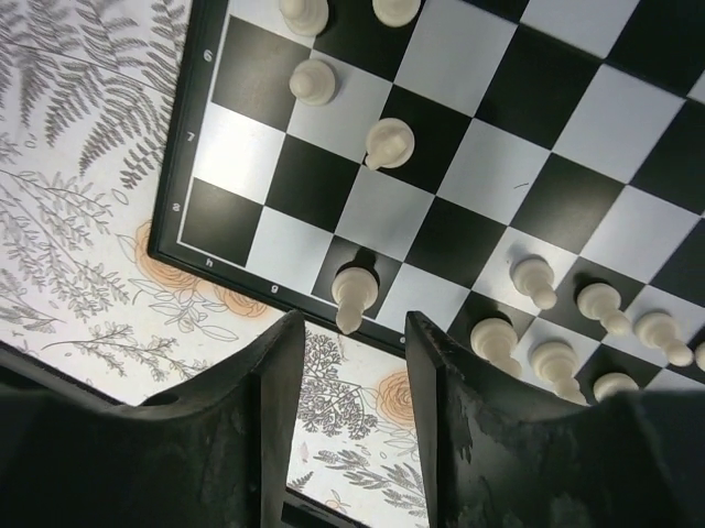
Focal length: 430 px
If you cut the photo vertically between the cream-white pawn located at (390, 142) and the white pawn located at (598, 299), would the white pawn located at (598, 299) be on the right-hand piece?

yes

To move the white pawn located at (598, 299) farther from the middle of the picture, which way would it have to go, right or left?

right

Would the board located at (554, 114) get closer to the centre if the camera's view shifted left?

no

